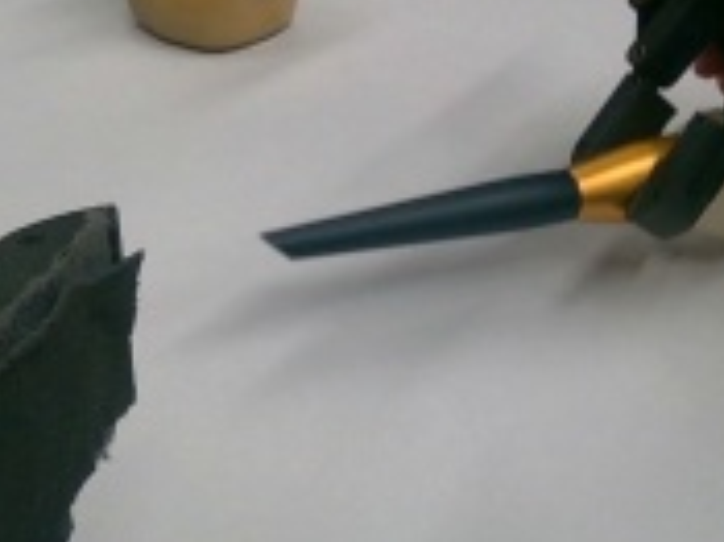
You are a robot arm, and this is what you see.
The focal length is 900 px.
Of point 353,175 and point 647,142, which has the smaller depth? point 647,142
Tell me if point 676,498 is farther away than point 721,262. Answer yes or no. No.
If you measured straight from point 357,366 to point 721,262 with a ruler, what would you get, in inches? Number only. 6.0
